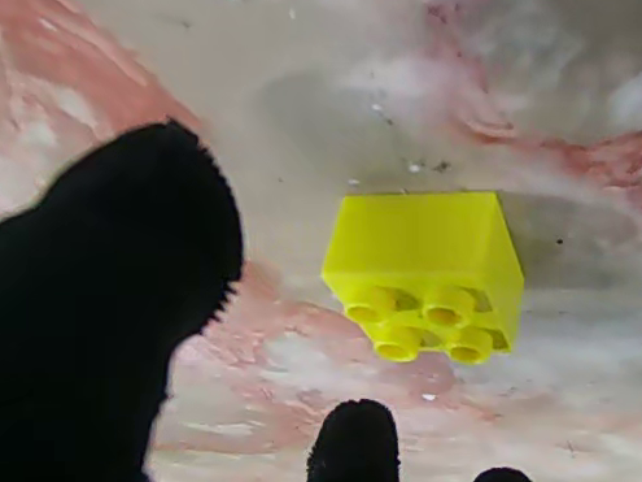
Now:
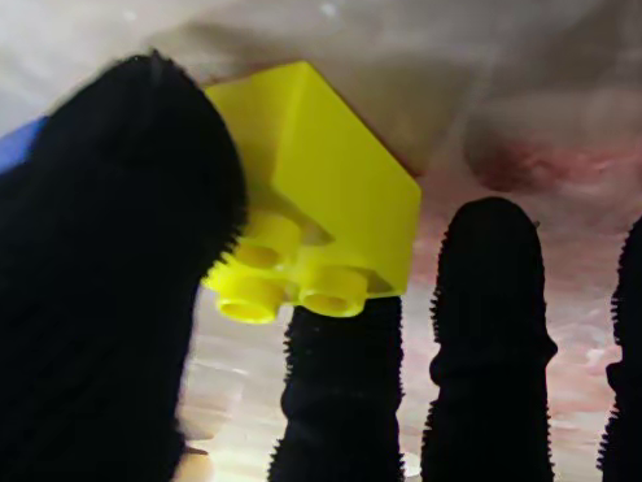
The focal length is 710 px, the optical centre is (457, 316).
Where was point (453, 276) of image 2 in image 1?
moved
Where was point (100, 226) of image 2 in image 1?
on the gripper
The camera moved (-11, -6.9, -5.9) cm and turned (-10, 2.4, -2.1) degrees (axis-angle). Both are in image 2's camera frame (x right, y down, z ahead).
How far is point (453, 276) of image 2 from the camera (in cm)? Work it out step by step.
Match in image 1: it moved, so can't triangulate
Depth ≈ 11.9 cm
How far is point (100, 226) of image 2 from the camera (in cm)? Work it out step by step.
Match in image 1: it moves with the camera, so can't triangulate
Depth ≈ 6.4 cm
